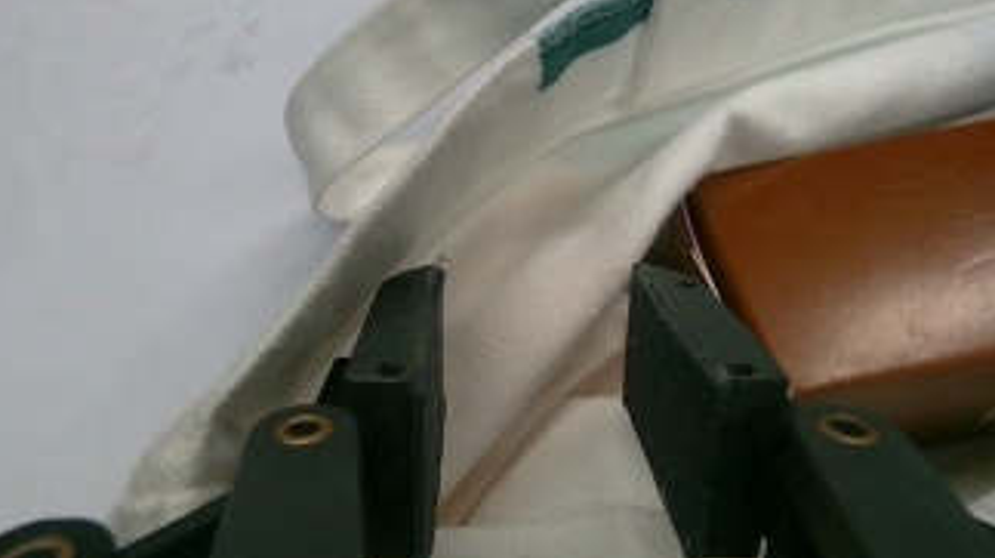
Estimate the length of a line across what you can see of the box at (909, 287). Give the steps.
Actual size ≈ 6.0 cm
Edges: (883, 143), (937, 440)
Size in the image = √((937 - 883)² + (440 - 143)²) = 302 px
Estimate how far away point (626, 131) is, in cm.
14.0
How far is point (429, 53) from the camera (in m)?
0.15
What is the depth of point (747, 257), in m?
0.12
